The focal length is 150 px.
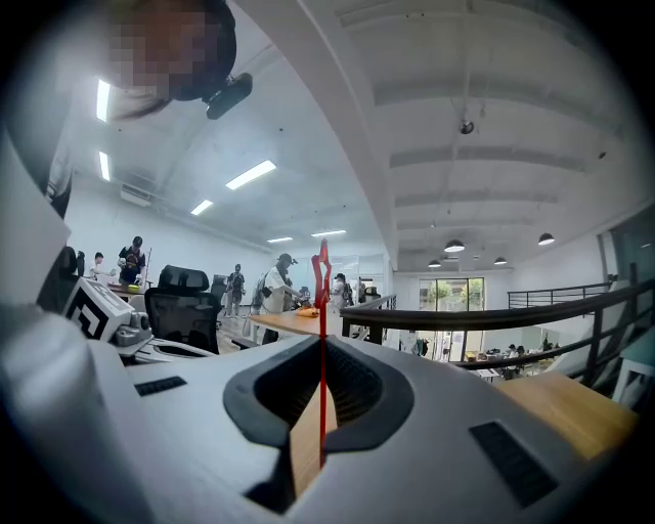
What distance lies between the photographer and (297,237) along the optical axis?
6.783 metres

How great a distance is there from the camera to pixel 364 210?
15.740 ft

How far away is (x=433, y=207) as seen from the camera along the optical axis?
3.886 m

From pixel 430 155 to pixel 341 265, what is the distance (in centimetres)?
434.7

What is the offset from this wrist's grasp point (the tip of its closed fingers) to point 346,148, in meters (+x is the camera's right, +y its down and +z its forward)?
(0.160, -0.936, 0.961)

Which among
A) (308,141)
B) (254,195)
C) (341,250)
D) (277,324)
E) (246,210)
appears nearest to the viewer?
(277,324)

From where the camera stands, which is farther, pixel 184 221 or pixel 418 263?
pixel 418 263

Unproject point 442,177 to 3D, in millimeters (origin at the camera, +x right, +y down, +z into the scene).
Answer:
(2700, -1942, 2880)

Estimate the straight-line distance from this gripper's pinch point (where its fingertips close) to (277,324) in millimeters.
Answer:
1388

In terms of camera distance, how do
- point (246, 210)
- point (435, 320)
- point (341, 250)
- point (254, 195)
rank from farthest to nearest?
1. point (341, 250)
2. point (246, 210)
3. point (254, 195)
4. point (435, 320)

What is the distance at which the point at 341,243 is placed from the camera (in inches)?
243.07

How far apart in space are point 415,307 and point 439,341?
7.325ft

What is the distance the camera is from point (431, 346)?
19.973 ft

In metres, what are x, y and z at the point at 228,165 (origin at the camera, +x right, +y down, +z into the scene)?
(-2.279, -2.212, 2.913)

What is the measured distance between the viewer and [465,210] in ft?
12.050

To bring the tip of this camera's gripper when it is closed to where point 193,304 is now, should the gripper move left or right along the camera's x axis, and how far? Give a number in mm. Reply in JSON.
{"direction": "left", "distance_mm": 956}

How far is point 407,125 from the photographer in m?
1.912

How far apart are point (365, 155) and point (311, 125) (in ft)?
5.956

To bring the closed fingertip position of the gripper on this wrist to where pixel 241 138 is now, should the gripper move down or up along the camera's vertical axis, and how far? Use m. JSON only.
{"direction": "up", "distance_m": 2.359}

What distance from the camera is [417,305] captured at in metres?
6.311

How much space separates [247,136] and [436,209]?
5100 millimetres

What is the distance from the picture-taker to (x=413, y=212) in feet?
14.017

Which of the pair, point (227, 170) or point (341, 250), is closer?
point (227, 170)

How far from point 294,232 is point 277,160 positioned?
13.142 feet

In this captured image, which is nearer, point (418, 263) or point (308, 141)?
point (308, 141)

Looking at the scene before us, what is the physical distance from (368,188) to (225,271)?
20.180ft

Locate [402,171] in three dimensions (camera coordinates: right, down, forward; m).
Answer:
(1.665, -1.965, 2.949)
